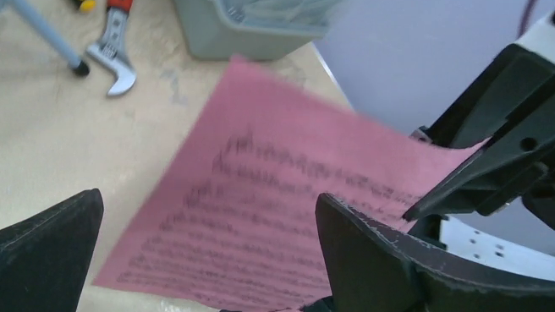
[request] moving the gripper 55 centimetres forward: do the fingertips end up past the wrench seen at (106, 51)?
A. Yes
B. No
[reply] A
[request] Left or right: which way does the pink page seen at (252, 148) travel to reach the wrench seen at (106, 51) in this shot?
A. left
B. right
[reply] A
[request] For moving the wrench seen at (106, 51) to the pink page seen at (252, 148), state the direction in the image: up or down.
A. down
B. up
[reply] A
